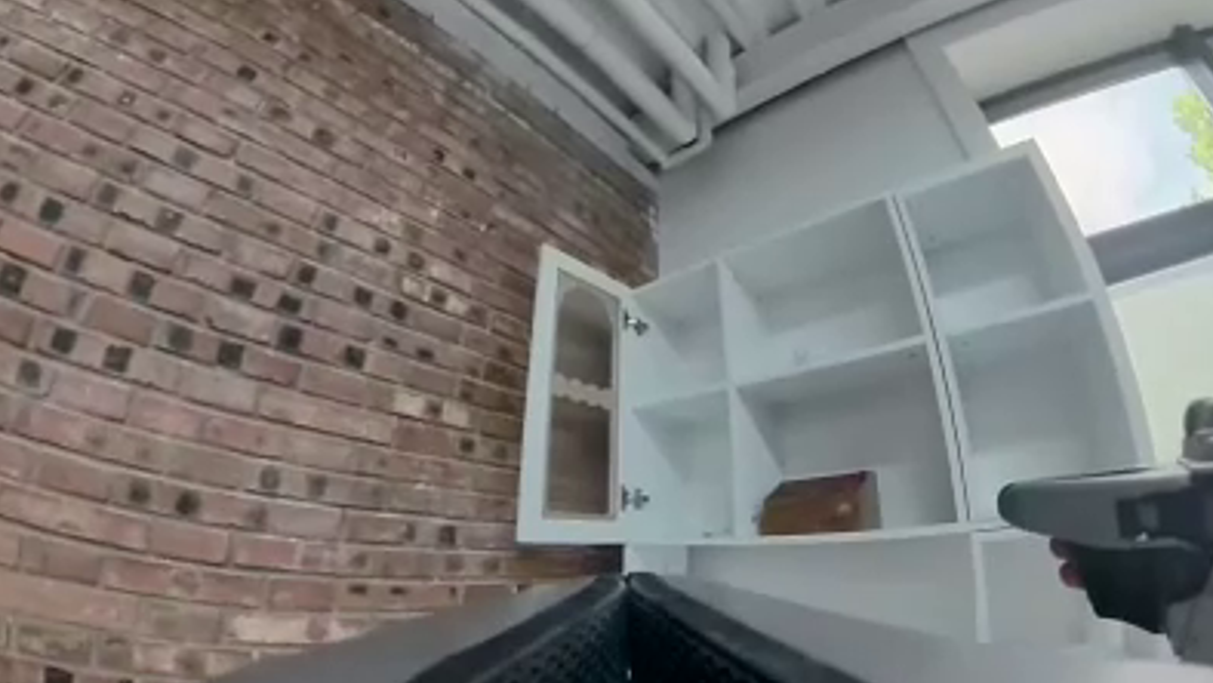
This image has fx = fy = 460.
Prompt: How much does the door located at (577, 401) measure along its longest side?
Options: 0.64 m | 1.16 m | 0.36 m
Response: 0.64 m

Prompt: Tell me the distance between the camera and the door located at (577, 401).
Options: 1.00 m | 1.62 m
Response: 1.00 m

